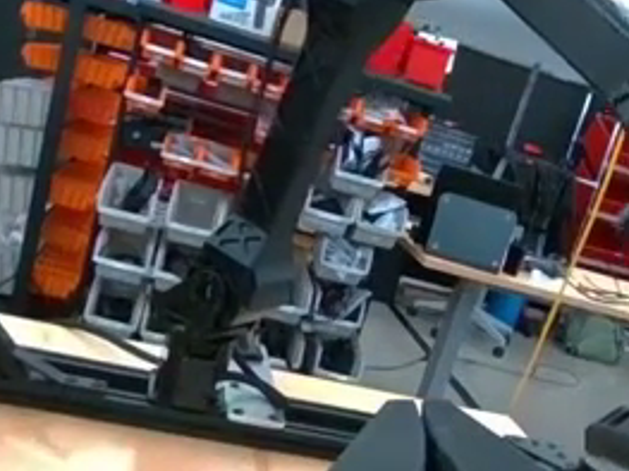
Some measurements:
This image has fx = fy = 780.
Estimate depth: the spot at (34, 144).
255cm
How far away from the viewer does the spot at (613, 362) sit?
473cm
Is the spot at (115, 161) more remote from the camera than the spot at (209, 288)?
yes
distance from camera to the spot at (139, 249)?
235cm
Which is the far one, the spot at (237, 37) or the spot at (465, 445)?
the spot at (237, 37)
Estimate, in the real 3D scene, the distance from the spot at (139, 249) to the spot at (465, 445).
233cm
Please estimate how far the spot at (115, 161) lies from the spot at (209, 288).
187cm
